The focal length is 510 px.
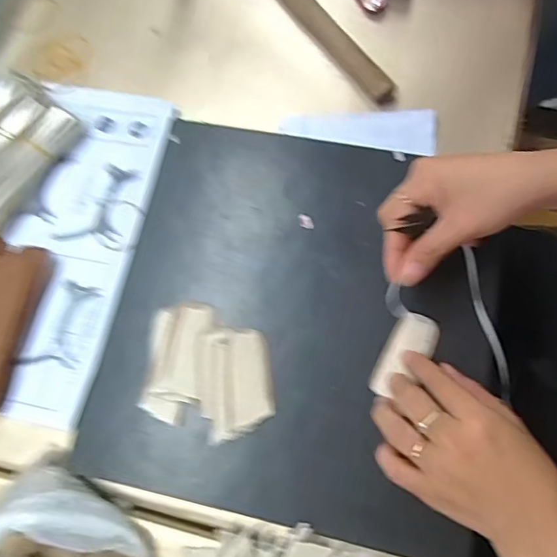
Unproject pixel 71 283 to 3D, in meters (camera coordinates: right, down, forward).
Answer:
(-0.177, 0.000, 0.479)

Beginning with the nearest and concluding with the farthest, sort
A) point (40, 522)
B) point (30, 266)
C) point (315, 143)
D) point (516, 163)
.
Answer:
1. point (516, 163)
2. point (40, 522)
3. point (315, 143)
4. point (30, 266)

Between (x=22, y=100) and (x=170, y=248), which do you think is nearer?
(x=170, y=248)

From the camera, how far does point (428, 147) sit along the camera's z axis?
44.7cm

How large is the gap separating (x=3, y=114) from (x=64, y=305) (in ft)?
0.62

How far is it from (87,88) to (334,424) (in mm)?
402

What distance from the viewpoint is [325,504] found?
38.1cm

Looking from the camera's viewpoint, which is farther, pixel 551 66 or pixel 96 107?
pixel 551 66

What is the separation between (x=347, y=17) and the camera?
0.48 metres

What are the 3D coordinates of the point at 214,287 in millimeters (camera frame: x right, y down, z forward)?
(-49, 5, 428)

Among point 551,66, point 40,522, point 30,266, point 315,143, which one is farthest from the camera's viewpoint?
point 551,66

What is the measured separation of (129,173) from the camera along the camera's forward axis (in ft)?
1.61

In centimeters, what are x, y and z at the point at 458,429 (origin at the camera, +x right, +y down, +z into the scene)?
(11.6, 9.4, 32.4)

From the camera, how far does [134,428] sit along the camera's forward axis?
0.42 m

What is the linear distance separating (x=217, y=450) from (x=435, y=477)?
16.1 centimetres

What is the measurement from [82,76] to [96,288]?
0.738 ft

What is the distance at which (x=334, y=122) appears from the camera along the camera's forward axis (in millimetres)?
455

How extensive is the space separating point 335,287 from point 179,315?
126 mm

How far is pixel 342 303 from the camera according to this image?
1.358ft

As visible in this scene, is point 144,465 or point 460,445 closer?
point 460,445

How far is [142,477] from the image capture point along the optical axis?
0.41 meters

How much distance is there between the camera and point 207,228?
441 millimetres

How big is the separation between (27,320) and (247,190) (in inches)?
8.68
